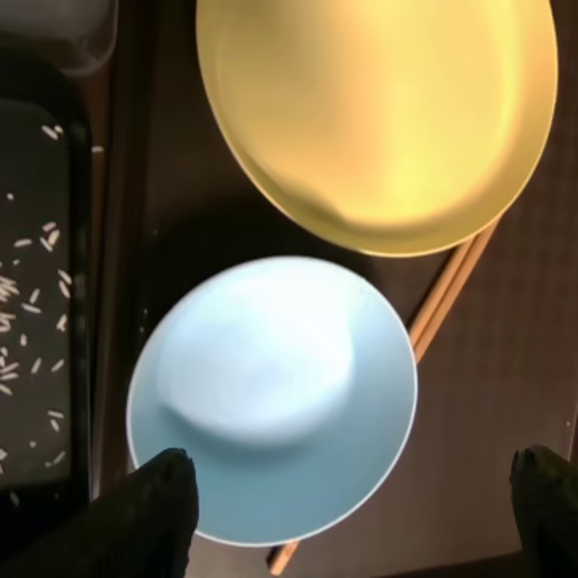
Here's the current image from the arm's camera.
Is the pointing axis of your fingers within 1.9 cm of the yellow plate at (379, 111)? no
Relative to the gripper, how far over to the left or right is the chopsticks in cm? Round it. 6 right
